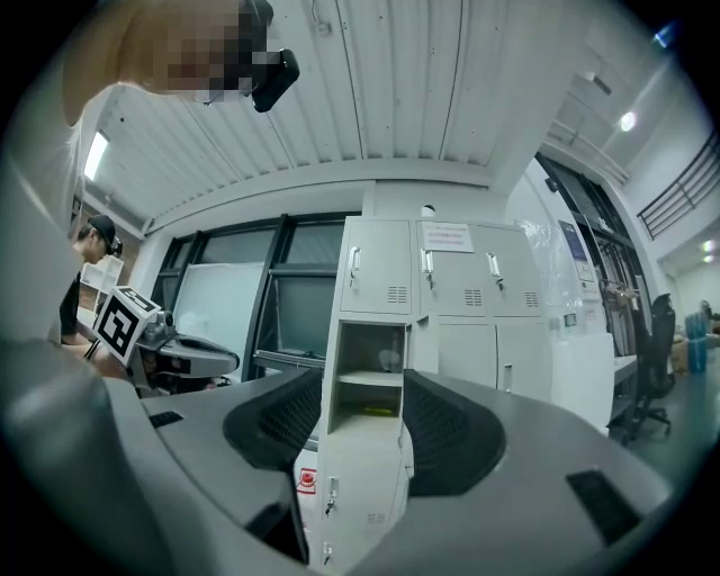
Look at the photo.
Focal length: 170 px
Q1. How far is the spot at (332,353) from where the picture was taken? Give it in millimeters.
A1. 572mm

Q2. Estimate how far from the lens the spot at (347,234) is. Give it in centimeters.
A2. 73.2cm

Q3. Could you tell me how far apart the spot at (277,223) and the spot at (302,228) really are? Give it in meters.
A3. 0.312m

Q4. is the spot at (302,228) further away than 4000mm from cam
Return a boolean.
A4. False

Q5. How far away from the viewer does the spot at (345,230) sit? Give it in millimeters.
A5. 740mm

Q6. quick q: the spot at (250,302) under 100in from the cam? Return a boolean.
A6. True

